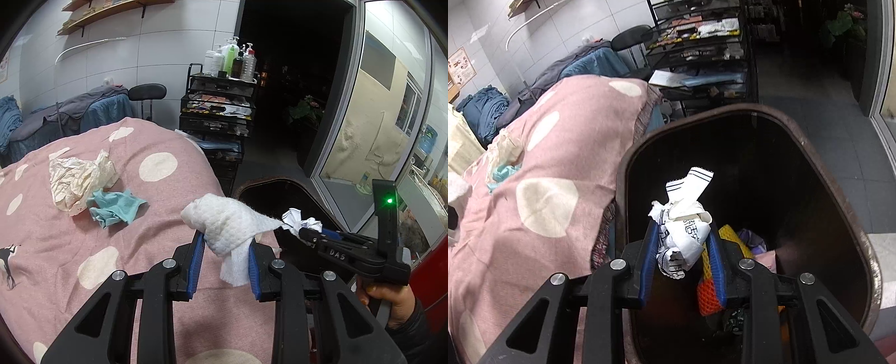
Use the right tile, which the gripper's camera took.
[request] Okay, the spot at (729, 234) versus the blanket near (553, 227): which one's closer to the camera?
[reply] blanket near (553, 227)
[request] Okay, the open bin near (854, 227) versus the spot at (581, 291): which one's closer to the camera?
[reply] spot at (581, 291)
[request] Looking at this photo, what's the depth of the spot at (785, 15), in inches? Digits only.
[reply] 72.8
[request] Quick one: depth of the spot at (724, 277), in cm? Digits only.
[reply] 7.4
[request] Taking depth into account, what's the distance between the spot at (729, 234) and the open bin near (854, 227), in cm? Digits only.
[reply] 23.5
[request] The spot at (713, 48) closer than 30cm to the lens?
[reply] No.
